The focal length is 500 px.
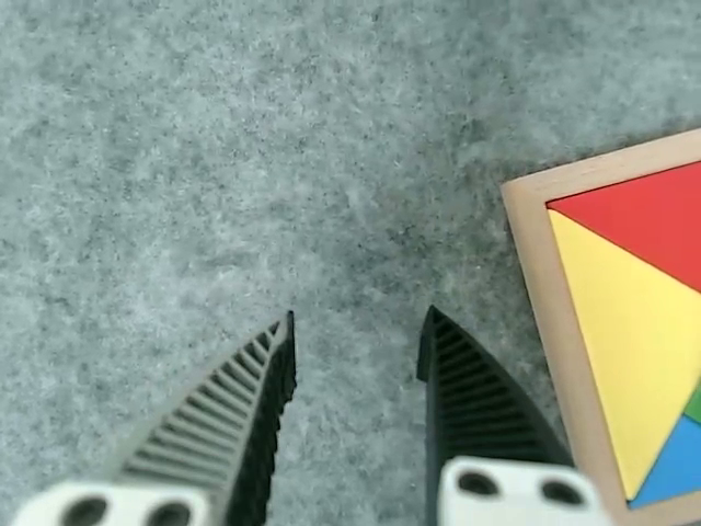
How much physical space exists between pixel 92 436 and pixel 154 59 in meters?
0.123

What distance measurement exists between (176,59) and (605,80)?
141 mm

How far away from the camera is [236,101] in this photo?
6.33 inches

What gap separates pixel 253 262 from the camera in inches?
6.36

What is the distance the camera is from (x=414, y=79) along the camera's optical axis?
0.535ft

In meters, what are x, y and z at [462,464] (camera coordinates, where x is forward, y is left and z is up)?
(0.077, -0.019, -0.032)

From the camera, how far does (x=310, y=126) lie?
0.162 m

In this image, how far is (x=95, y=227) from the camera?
160 millimetres

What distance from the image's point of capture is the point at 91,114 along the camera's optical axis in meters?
0.160

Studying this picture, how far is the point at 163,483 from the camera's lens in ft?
0.254

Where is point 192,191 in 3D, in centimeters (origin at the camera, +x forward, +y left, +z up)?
(16.1, 4.7, 2.2)

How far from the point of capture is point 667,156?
159 mm

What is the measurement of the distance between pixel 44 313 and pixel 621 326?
0.605 feet

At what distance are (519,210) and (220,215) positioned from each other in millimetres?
96

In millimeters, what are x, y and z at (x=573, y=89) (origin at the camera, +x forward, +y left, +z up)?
(167, -78, 56)

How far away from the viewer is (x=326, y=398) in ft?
0.539

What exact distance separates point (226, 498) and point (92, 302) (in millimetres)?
109

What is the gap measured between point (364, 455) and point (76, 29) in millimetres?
166

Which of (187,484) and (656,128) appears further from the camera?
(656,128)

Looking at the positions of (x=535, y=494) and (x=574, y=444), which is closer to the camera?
(x=535, y=494)

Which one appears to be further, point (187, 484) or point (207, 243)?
point (207, 243)
